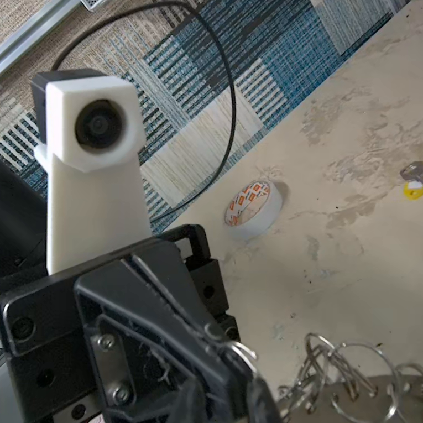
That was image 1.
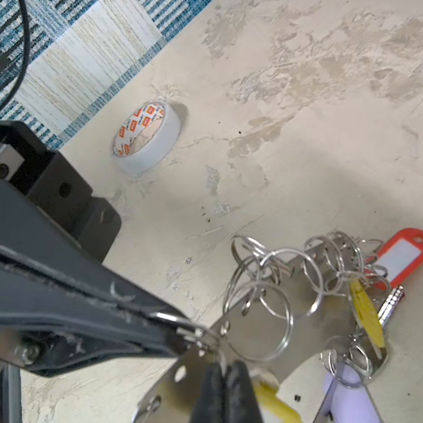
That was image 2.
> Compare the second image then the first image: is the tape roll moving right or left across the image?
right
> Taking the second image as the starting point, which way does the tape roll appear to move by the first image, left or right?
right
